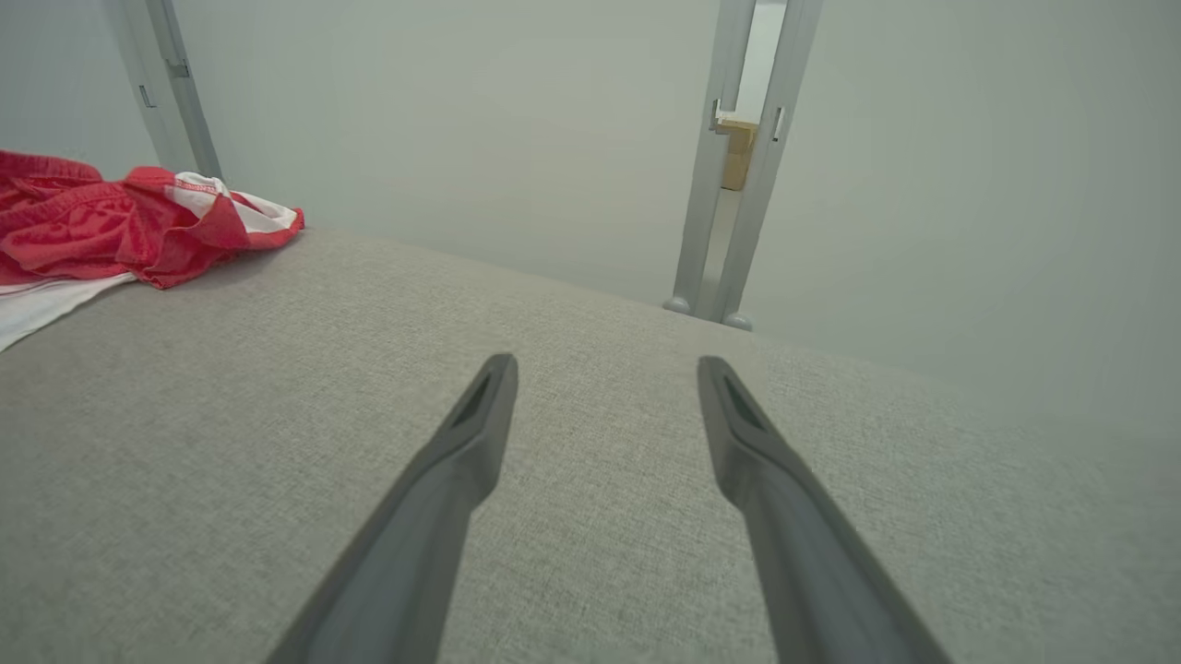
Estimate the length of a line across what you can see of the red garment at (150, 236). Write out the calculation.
Physical span ≈ 8.3 cm
Endpoints: (149, 282), (152, 167)
Span in the image = √((152 − 149)² + (282 − 167)²) = 115 px
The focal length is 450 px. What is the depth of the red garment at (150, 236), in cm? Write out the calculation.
Distance = focal length × physical span / span in the image = 450 × 8.3 / 115 = 32.5 cm
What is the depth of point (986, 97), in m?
0.433
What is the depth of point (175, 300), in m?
0.309
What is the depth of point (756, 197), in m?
0.562
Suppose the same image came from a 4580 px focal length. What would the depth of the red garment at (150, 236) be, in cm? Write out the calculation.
Distance = focal length × physical span / span in the image = 4580 × 8.3 / 115 = 330.6 cm
